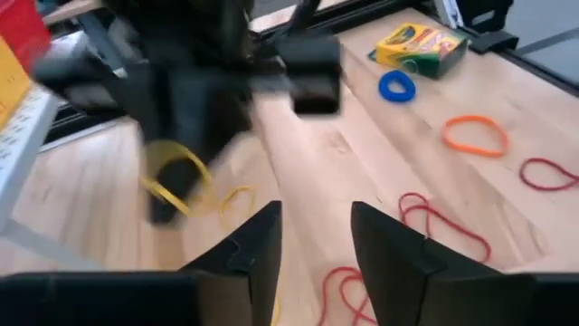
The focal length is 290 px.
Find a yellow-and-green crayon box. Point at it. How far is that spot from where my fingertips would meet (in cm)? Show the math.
Where the fingertips would meet: at (319, 216), depth ≈ 11.0 cm
Yellow-and-green crayon box: at (422, 49), depth ≈ 38.3 cm
Forward = object depth - fingertip depth = 38.3 - 11.0 = 27.3 cm
Right of the fingertips ≈ 16.2 cm
Down from the fingertips ≈ -17.2 cm
Distance = sqrt(forward^2 + right^2 + down^2) = sqrt(27.3^2 + 16.2^2 + (-17.2)^2) = 36.1 cm
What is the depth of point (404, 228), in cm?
8.0
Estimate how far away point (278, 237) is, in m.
0.091
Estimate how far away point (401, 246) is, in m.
0.069
